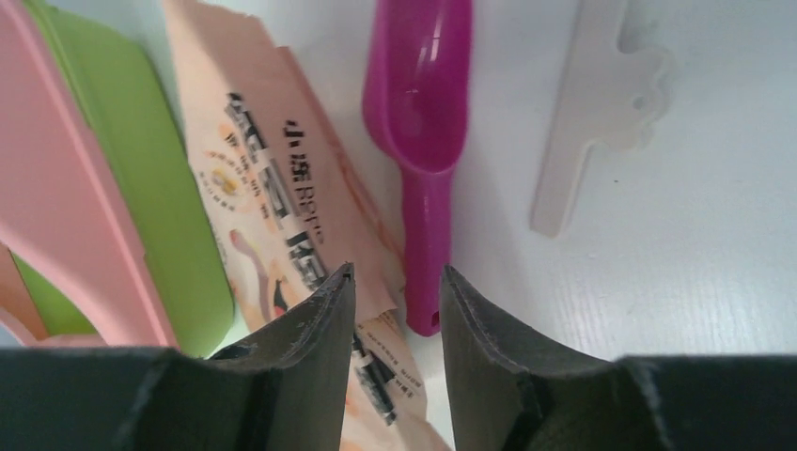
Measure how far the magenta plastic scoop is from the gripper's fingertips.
4.4 in.

